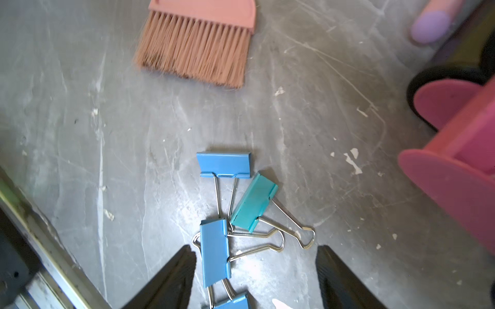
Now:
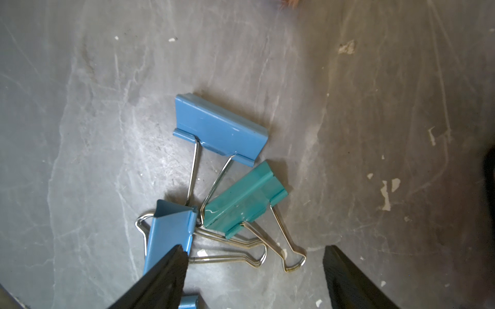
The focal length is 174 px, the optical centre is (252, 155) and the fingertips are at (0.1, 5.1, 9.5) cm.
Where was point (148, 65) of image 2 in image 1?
[180, 146]
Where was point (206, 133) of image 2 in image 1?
[218, 167]
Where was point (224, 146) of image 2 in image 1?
[230, 171]
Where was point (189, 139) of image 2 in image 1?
[209, 175]
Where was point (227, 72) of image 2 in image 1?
[219, 132]
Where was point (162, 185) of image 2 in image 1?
[202, 211]
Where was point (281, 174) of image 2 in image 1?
[272, 177]
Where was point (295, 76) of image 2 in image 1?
[256, 118]
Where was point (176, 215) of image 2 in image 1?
[213, 223]
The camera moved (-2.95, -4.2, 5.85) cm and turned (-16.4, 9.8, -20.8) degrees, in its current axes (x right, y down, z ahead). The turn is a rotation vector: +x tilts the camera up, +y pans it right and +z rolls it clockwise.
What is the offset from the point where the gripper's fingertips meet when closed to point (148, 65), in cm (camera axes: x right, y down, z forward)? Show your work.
Match in image 1: (180, 146)
Lens distortion: small, but non-square pixels can throw off triangulation
Depth ≈ 10.1 cm
Right of the camera ≈ -6.1 cm
Down from the camera ≈ -4.9 cm
From the fingertips = (right, down, depth) - fingertips = (-6.1, -4.9, 10.1) - (0.1, 5.1, 9.5) = (-6.2, -10.0, 0.6) cm
Between the fingers? no
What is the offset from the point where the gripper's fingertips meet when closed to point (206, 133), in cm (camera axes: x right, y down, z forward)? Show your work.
Match in image 1: (218, 167)
Lens distortion: small, but non-square pixels can throw off triangulation
Depth ≈ 10.3 cm
Right of the camera = (x - centre x) * depth / focal length = (206 - 252) * 10.3 / 174 = -2.7 cm
Down from the camera = (y - centre y) * depth / focal length = (133 - 155) * 10.3 / 174 = -1.3 cm
From the fingertips = (right, down, depth) - fingertips = (-2.7, -1.3, 10.3) - (0.1, 5.1, 9.5) = (-2.8, -6.4, 0.8) cm
Between the fingers? no
